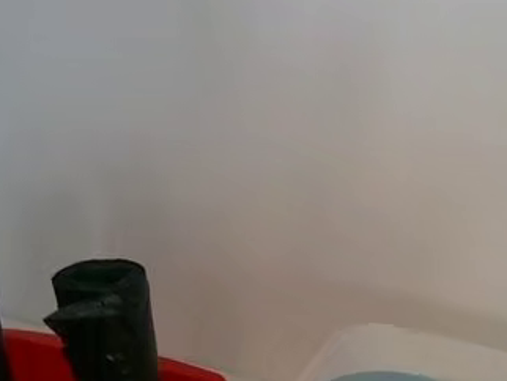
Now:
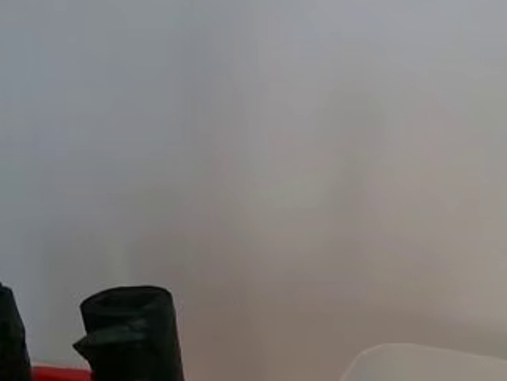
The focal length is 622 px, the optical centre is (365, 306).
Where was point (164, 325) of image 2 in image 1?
[138, 301]
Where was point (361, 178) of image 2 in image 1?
[345, 153]
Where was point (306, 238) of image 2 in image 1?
[287, 211]
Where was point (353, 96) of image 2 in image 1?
[340, 68]
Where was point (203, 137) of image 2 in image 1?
[185, 102]
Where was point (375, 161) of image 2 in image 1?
[360, 136]
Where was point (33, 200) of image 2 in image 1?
[7, 156]
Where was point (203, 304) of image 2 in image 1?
[181, 271]
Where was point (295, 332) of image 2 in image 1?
[273, 304]
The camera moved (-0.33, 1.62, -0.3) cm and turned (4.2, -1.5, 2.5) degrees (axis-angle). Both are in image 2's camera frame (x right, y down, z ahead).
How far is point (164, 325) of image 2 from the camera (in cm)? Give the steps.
In image 1: (138, 301)
Lens distortion: small
With the camera's turn undone = (138, 301) rotated by (-4.2, 1.5, -2.5) degrees = (157, 356)
Disparity in y = 356 - 325 = 31 px
Pixels from centre = 356 - 306 = 50 px
Depth = (focal length × move down - pixels from centre × move ahead) / disparity = (622 × 1.62 - 50 × (-0.3)) / 31 = (1007.64 - (-15)) / 31 = 1022.64 / 31 = 33.0 cm
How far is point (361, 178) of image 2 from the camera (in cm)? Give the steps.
In image 1: (345, 153)
Lens distortion: small
With the camera's turn undone = (345, 153) rotated by (-4.2, 1.5, -2.5) degrees = (356, 201)
Disparity in y = 201 - 178 = 23 px
Pixels from centre = 201 - 306 = -105 px
Depth = (focal length × move down - pixels from centre × move ahead) / disparity = (622 × 1.62 - (-105) × (-0.3)) / 23 = (1007.64 - 31.5) / 23 = 976.14 / 23 = 42.4 cm
